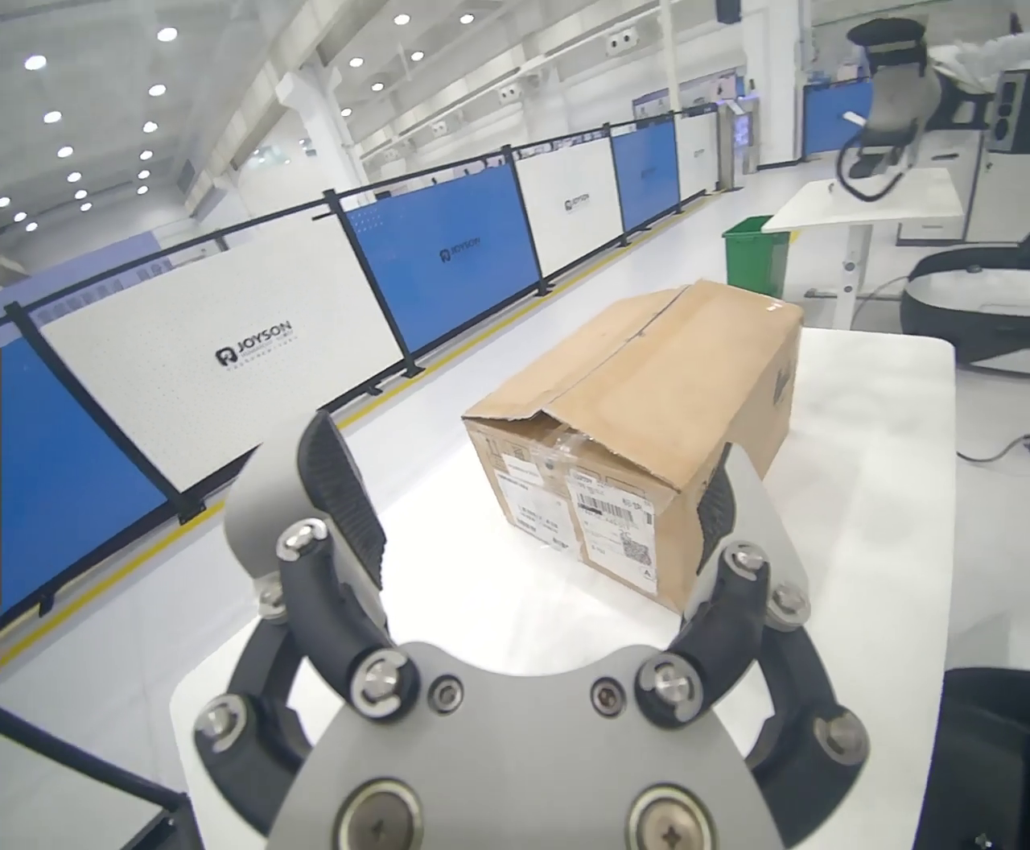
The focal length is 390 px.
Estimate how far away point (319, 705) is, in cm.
35.9
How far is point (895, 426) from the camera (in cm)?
43.6
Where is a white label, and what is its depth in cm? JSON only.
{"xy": [616, 521], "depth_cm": 31.0}
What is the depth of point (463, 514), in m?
0.516
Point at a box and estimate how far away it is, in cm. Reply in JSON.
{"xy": [599, 450], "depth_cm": 30.2}
